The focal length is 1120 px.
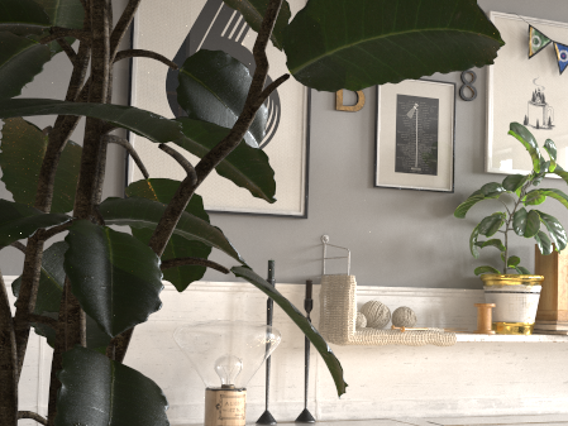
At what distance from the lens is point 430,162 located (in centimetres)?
522

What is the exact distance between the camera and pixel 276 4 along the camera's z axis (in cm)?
101

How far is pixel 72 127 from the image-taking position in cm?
105

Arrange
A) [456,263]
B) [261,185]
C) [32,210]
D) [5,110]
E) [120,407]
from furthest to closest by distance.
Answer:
[456,263]
[261,185]
[32,210]
[120,407]
[5,110]

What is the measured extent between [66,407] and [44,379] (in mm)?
3899

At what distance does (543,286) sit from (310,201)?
1213 millimetres

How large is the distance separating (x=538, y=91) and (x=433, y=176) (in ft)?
2.44

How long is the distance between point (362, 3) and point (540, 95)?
15.4 feet

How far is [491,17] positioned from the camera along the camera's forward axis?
538 cm

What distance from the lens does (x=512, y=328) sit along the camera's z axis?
5.02 m

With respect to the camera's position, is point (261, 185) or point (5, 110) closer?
point (5, 110)

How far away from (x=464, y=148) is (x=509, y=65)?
485 mm

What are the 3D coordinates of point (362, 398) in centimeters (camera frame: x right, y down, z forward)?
(35, 84, 504)

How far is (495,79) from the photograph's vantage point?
5.37 meters

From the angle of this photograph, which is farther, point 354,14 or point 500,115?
point 500,115

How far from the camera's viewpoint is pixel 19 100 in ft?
2.65

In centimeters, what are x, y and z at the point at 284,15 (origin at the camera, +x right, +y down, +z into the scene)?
(0, -20, 115)

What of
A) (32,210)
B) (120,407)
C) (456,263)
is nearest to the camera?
(120,407)

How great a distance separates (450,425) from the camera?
4743 mm

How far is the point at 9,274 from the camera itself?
455 centimetres

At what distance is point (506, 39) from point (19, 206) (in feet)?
15.6

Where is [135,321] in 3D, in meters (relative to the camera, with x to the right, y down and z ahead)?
(-0.11, 0.08, 0.87)

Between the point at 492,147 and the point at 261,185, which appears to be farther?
the point at 492,147
